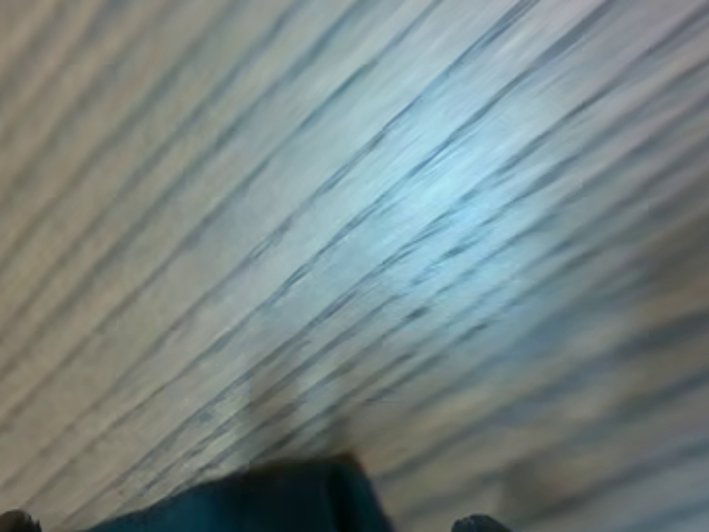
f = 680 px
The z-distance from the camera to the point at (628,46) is 4.8 in.
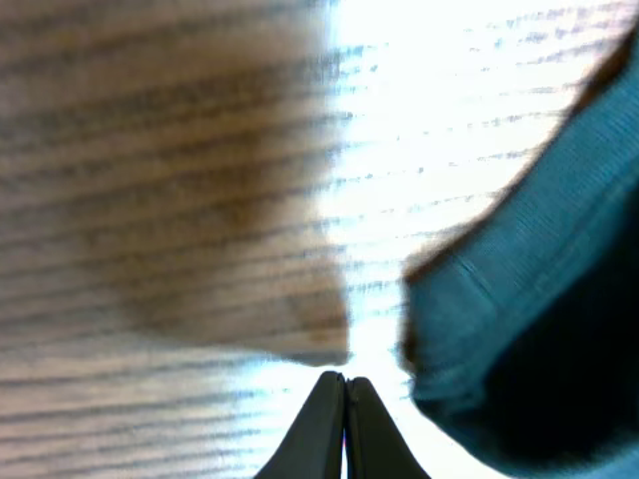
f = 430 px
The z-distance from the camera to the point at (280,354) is 4.0 in.
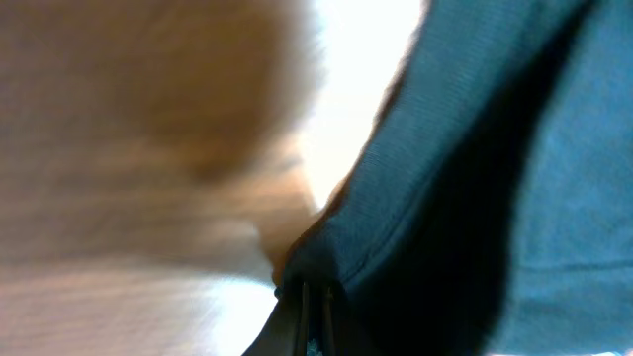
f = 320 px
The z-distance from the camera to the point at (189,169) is 2.9 in.
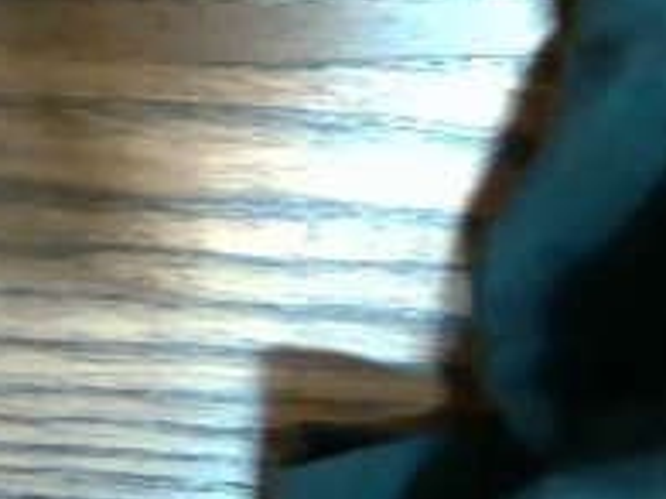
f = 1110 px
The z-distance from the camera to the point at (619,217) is 4.9 in.
